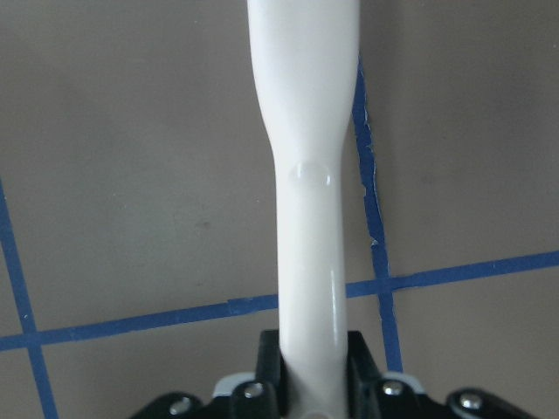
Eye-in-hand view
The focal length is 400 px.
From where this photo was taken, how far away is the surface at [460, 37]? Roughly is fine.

24 cm.

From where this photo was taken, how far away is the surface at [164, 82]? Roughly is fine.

25 cm.

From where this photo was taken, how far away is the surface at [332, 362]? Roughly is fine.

14 cm.

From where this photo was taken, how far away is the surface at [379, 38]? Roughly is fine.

24 cm.

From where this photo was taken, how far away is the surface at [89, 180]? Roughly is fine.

26 cm.

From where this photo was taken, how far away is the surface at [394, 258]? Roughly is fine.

26 cm.

